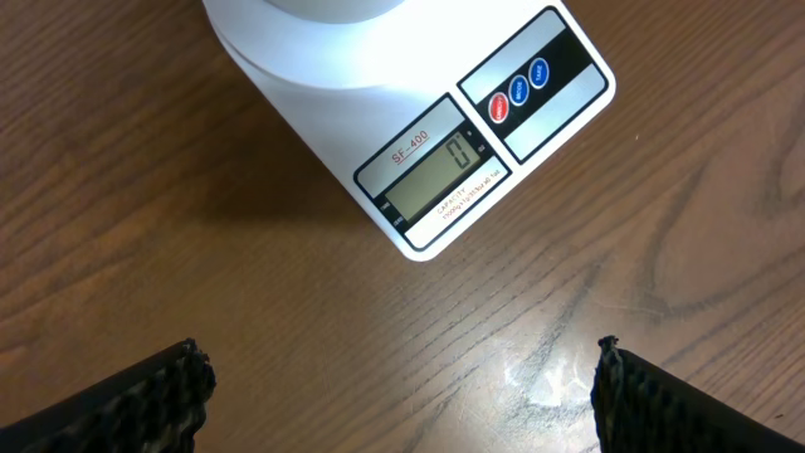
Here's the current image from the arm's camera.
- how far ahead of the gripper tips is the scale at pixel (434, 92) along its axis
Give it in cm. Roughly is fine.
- 15 cm forward.
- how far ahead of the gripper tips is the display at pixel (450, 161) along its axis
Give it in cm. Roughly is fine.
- 14 cm forward.
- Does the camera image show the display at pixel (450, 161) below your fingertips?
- No.
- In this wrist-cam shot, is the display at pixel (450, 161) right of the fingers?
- Yes
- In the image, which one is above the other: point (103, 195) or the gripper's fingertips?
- In the image, point (103, 195) is above the gripper's fingertips.
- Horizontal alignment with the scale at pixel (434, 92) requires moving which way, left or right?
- It's right for the scale at pixel (434, 92).
